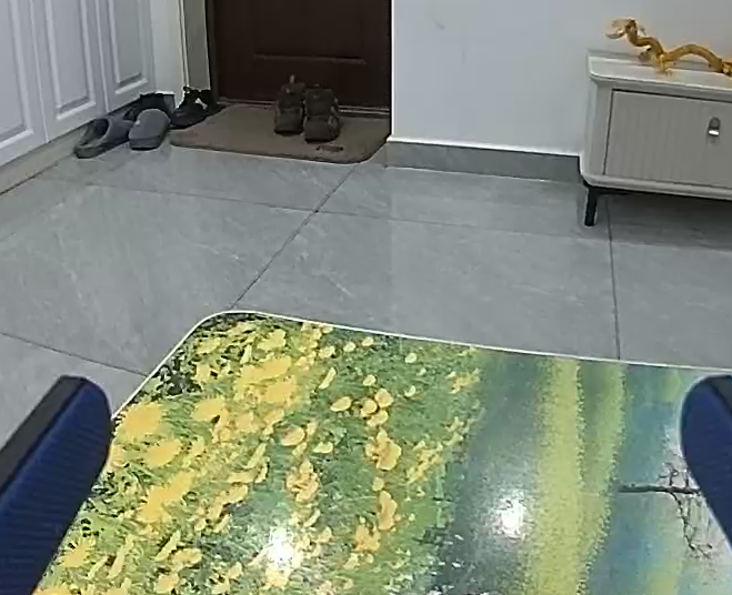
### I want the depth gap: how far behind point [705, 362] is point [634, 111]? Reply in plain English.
Point [634, 111] is more remote from the camera than point [705, 362] by 0.35 meters.

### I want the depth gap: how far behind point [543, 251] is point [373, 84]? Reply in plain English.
Point [373, 84] is more remote from the camera than point [543, 251] by 0.97 meters.

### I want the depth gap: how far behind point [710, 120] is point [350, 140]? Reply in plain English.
Point [350, 140] is more remote from the camera than point [710, 120] by 0.83 meters.

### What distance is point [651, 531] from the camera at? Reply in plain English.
Looking through the camera, point [651, 531] is about 0.35 meters away.

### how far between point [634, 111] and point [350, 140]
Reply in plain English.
As the crow flies, point [634, 111] to point [350, 140] is 1.08 meters.

